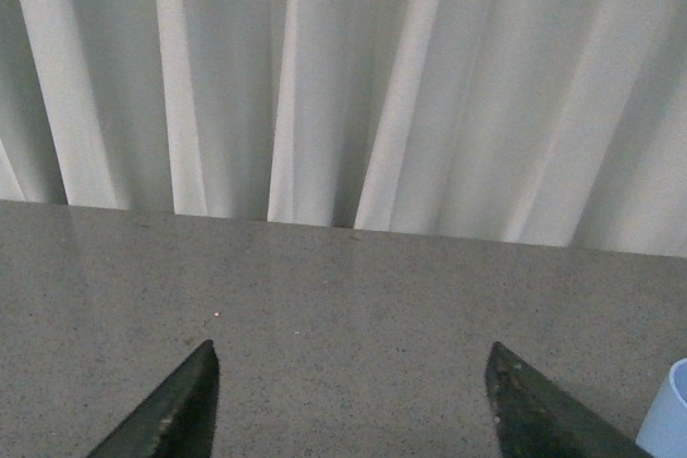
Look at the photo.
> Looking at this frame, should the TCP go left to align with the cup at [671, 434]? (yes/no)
No.
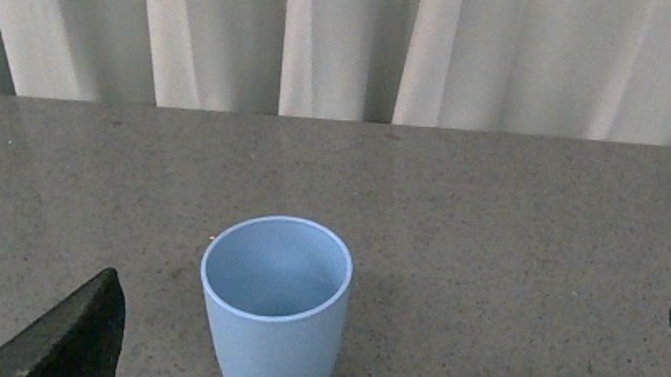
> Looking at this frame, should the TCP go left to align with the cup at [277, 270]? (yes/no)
Yes.
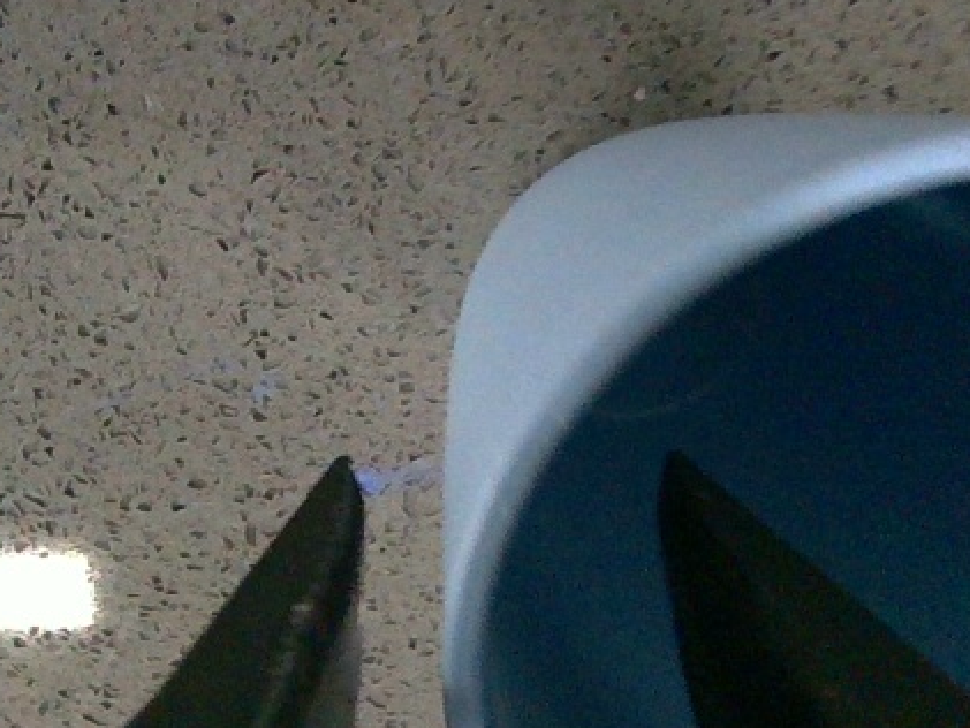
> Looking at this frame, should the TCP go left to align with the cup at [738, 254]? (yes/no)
No.
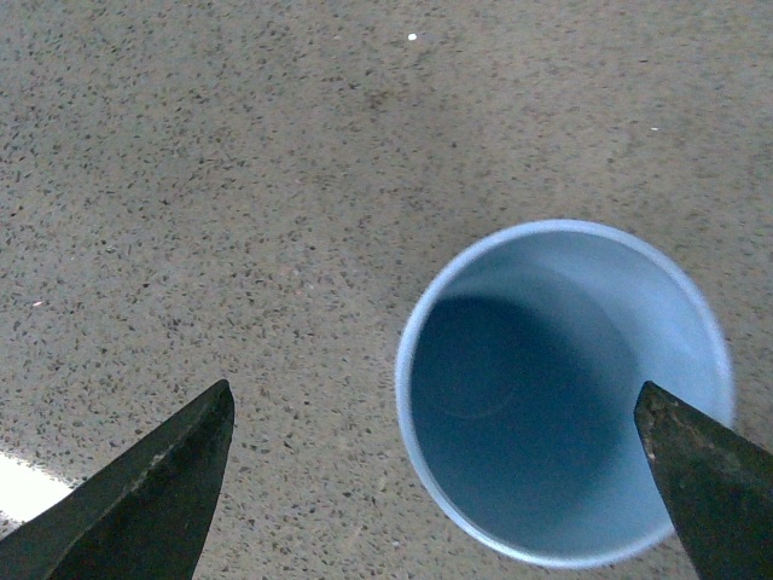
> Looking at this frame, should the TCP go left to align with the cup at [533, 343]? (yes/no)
No.
